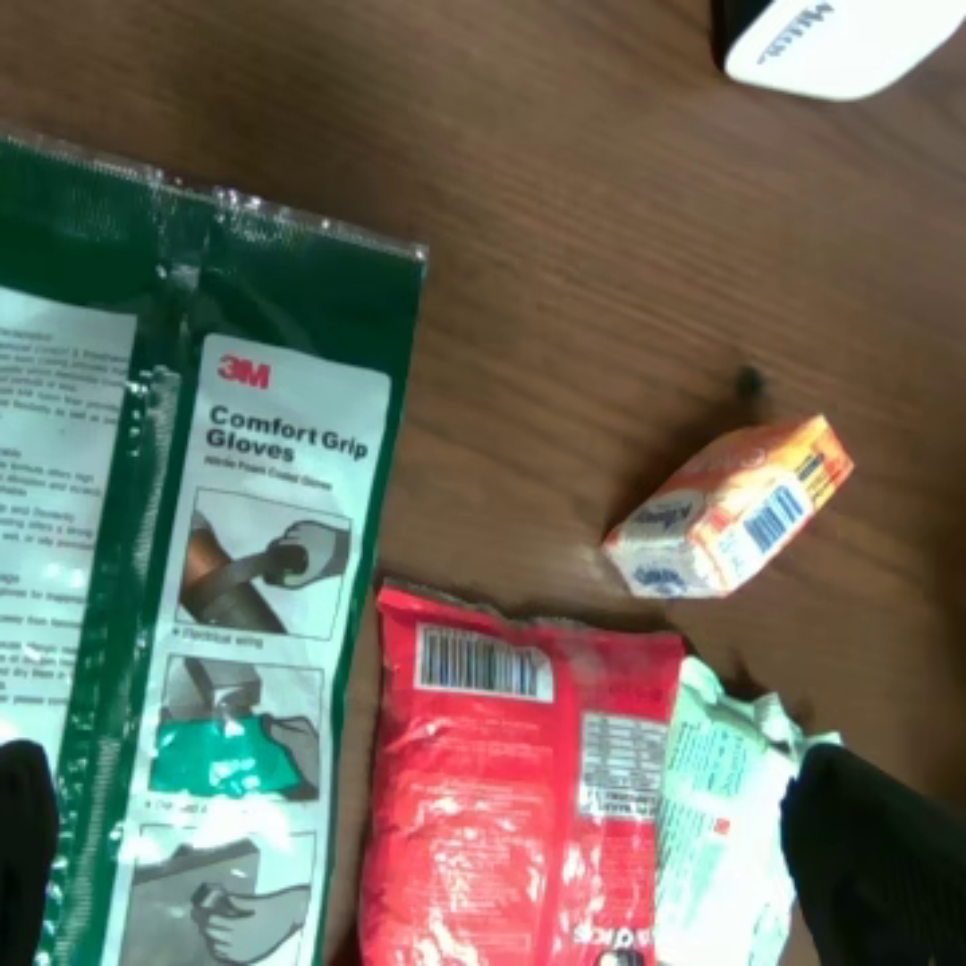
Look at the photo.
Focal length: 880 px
Q: Which edge of the photo, right or left, is the green glove pack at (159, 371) farther from? Return JSON.
A: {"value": "right"}
Q: If this photo were mirrored horizontally, would the red stick packet at (505, 881) appear to the left or right of the green glove pack? Return JSON.
A: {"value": "left"}
Q: After a quarter turn to the right, which edge would the small orange box at (744, 495) be closer to, the top or bottom? Return JSON.
A: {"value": "bottom"}
Q: To get the small orange box at (744, 495) centred in the shot as soon as possible, should the camera turn left or right? Return JSON.
A: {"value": "right"}
